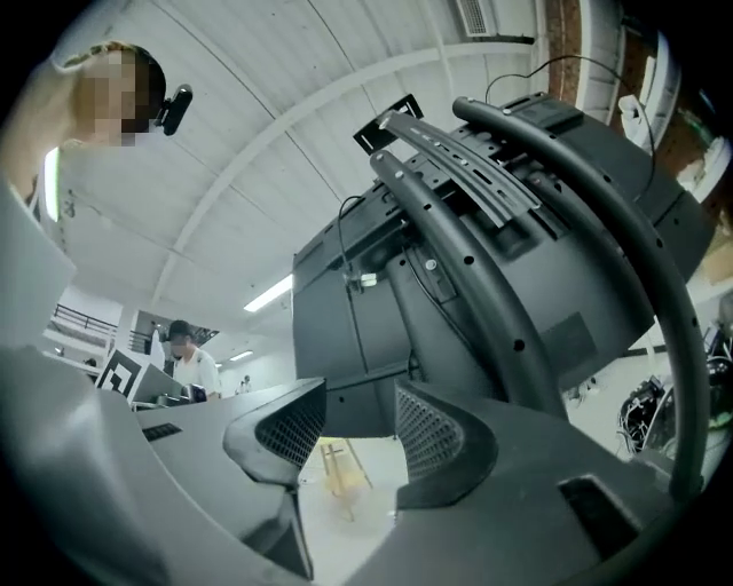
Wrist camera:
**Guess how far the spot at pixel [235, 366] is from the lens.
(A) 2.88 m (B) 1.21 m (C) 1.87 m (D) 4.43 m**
(D) 4.43 m

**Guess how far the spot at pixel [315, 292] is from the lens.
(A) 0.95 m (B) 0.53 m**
(B) 0.53 m

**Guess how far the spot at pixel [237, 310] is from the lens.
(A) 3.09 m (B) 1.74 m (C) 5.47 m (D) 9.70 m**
(A) 3.09 m

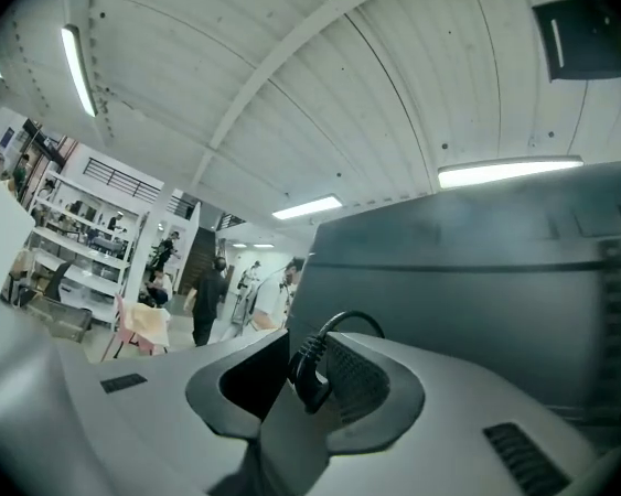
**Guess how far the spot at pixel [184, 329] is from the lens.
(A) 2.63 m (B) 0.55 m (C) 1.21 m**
(A) 2.63 m

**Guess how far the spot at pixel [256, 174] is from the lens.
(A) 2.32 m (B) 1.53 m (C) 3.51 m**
(A) 2.32 m

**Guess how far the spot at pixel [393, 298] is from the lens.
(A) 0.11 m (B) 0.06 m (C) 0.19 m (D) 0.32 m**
(C) 0.19 m

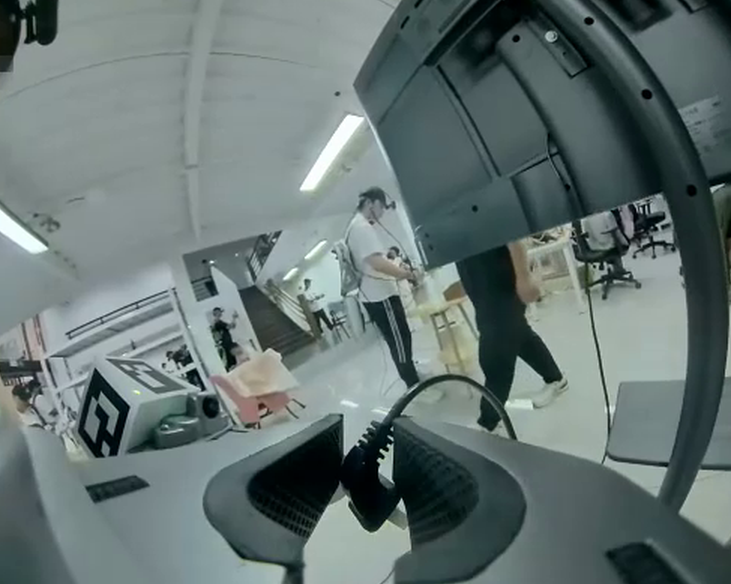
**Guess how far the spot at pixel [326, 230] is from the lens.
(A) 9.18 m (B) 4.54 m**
(B) 4.54 m

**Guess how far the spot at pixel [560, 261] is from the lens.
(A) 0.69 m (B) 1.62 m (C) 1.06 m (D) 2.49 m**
(D) 2.49 m

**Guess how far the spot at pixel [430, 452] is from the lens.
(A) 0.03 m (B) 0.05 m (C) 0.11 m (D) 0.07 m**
(D) 0.07 m

